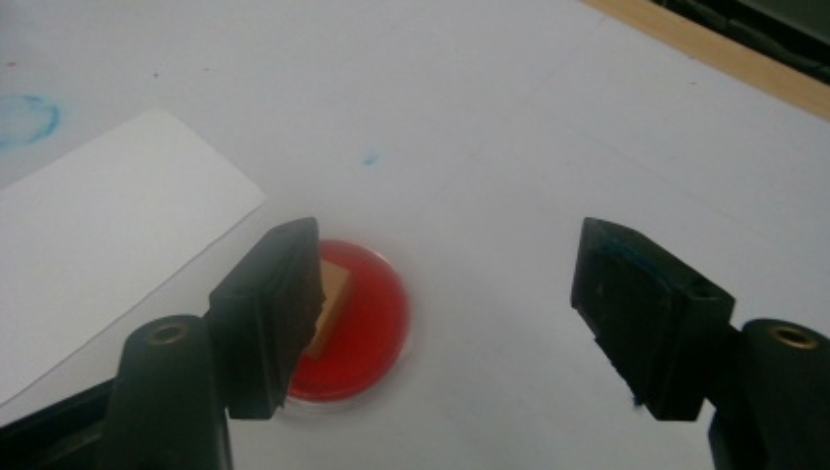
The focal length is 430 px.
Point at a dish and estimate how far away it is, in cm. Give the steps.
Pixel: (367, 324)
Edges: (339, 406), (373, 251)
Apparent span = √((373 - 339)² + (406 - 251)²) = 159 px
Physical span ≈ 7.2 cm
Depth = focal length × physical span / apparent span = 430 × 7.2 / 159 = 19.5 cm
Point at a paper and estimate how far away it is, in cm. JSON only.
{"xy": [98, 265], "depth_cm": 20.7}
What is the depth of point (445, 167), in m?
0.26
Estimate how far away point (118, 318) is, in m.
0.20
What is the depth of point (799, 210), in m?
0.28
